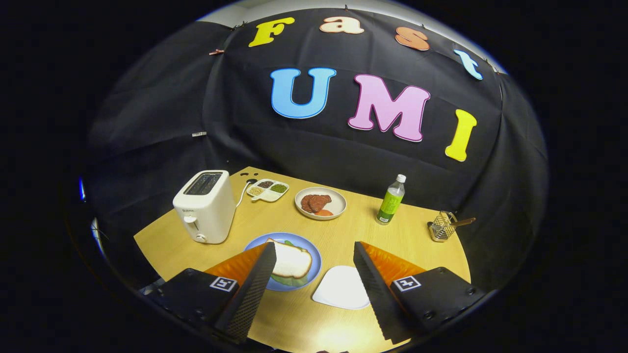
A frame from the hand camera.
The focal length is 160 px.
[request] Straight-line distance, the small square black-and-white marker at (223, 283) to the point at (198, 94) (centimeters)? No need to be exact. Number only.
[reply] 119
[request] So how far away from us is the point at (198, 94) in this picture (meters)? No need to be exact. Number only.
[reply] 0.66
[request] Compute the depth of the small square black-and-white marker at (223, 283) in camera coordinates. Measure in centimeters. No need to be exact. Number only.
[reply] 6
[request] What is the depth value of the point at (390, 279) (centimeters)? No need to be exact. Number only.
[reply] 8
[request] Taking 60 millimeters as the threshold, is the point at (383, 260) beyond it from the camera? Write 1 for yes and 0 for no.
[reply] 1
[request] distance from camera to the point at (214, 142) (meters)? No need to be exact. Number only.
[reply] 0.89
